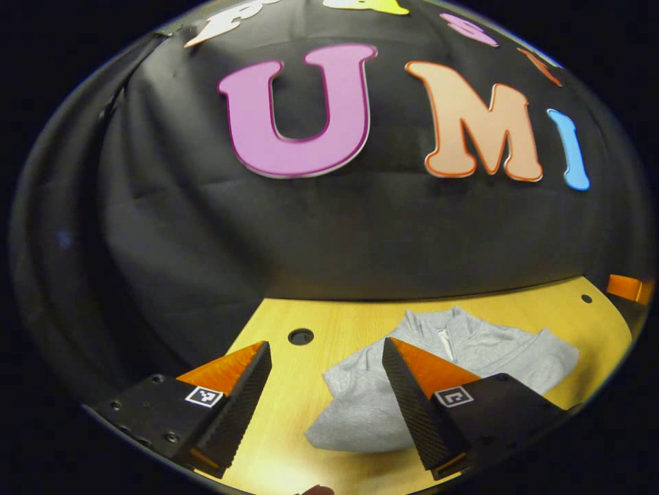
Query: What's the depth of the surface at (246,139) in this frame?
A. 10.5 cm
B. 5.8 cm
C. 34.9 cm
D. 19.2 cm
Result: C
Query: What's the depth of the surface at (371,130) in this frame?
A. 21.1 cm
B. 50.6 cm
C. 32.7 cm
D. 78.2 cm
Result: C
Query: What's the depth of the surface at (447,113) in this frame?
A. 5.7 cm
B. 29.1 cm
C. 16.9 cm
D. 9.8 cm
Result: B
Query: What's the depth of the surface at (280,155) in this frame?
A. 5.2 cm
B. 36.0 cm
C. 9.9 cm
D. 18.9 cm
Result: B
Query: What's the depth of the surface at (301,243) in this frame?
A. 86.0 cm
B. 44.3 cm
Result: B
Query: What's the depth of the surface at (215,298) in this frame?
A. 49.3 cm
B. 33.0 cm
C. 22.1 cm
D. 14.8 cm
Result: A
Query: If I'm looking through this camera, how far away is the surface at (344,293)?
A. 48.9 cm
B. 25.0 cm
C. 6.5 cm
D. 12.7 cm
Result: A
